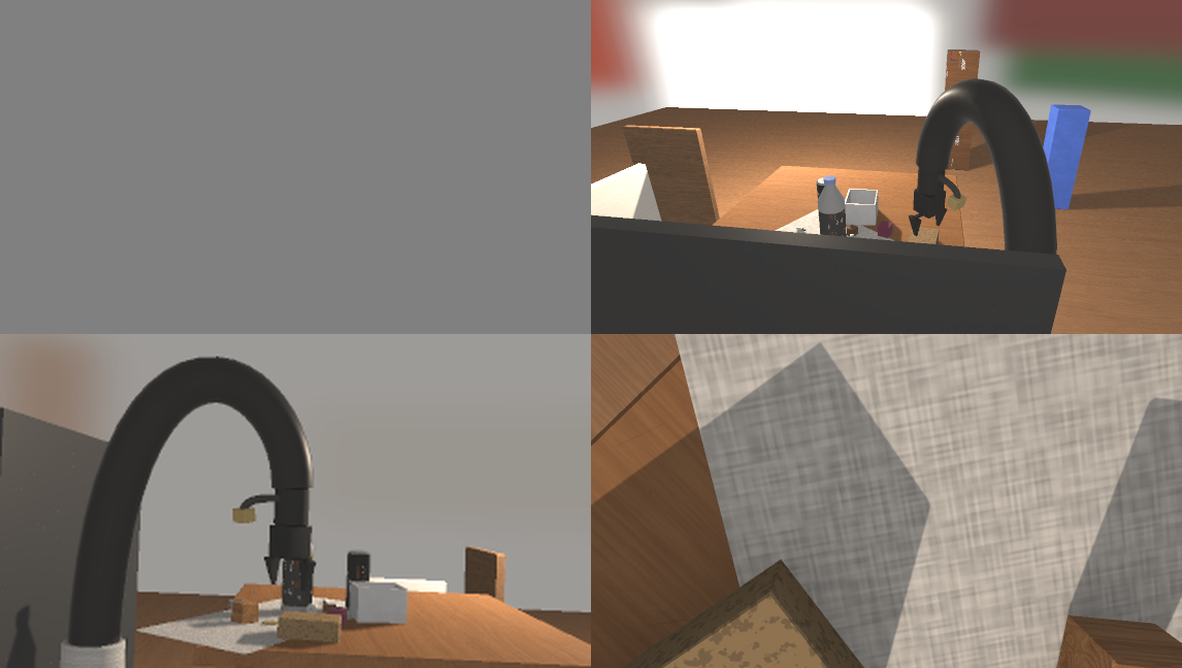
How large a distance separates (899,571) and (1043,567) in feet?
0.197

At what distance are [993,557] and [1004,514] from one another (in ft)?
0.061

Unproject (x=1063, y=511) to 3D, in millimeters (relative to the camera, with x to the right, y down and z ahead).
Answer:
(72, 4, 213)

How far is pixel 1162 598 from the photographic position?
0.226 m

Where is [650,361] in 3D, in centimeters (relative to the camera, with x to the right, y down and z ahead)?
(-39.8, -23.7, 82.8)

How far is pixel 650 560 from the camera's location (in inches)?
7.90

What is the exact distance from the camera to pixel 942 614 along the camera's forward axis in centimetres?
21.8

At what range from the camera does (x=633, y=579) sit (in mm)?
202

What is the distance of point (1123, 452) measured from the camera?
0.211 meters

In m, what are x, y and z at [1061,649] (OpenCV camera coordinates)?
(0.074, 0.063, 0.225)

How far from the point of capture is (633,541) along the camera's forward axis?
19.8cm

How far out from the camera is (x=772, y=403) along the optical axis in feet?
0.629

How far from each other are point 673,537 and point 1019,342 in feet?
0.511

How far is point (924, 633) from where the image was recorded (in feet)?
0.719

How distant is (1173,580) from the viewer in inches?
8.86

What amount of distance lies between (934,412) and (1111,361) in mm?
71
